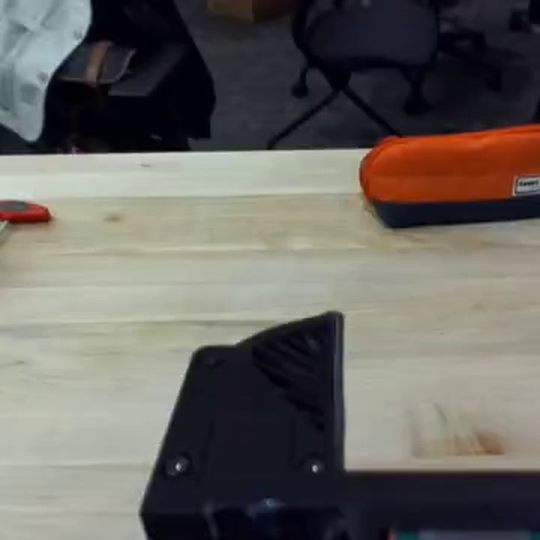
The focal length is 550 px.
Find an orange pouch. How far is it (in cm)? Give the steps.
Pixel: (492, 174)
Edges: (466, 132), (474, 220)
Size in pixels = √((474 − 466)² + (220 − 132)²) = 88 px
Actual size ≈ 9.3 cm
Distance from the camera = focal length × actual size / size in pixels = 550 × 9.3 / 88 = 58.1 cm
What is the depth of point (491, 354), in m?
0.484
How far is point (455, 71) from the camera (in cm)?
239.2
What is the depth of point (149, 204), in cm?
61.4
